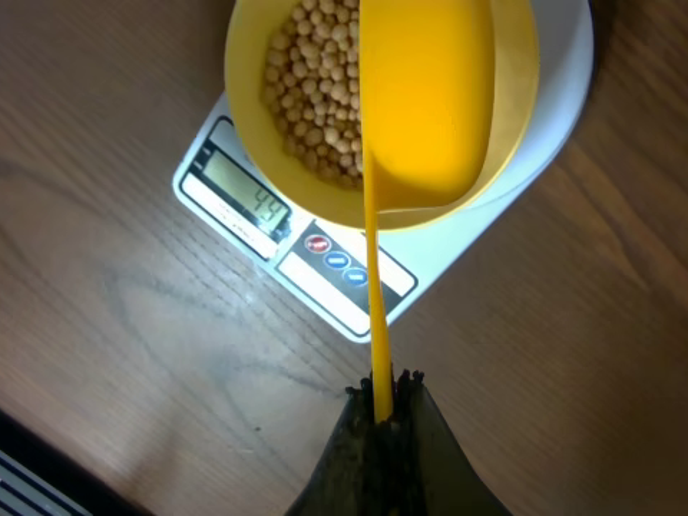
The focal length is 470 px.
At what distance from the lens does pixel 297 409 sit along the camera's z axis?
0.33 meters

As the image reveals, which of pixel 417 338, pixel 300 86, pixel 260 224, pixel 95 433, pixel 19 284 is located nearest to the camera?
pixel 300 86

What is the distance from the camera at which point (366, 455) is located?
0.230 feet

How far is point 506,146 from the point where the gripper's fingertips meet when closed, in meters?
0.12

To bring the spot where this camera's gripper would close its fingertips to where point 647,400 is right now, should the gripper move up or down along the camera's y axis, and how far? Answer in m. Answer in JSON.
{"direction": "down", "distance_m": 0.054}

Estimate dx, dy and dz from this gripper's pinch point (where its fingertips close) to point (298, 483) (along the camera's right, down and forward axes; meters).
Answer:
(-0.039, 0.132, 0.251)

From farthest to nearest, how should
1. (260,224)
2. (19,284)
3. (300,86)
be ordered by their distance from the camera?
(19,284) → (260,224) → (300,86)

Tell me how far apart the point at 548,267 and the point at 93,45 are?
0.29 metres

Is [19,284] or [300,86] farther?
[19,284]

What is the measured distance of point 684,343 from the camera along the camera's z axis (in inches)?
10.25

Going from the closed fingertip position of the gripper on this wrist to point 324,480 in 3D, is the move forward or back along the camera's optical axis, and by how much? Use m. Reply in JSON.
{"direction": "back", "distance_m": 0.029}

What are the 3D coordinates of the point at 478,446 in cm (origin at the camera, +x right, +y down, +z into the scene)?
(9.1, 12.7, 30.8)

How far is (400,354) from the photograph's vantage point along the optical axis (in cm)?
29.8

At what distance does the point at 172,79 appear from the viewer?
274 millimetres

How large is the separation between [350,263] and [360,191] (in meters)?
0.06

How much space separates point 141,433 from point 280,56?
0.976 feet

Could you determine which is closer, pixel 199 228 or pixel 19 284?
pixel 199 228

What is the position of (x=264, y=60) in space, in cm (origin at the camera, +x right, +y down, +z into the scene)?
(-3.4, -8.4, 20.1)

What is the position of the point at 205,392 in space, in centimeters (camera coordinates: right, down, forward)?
(-9.7, 9.5, 33.7)

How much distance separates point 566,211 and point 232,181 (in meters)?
0.19

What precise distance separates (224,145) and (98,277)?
14.2cm

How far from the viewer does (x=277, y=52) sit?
199mm

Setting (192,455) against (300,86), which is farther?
(192,455)

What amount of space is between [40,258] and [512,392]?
0.33 meters

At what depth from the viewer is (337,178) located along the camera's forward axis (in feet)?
0.71

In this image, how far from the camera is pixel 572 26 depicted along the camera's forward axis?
0.19 metres

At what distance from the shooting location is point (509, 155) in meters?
0.17
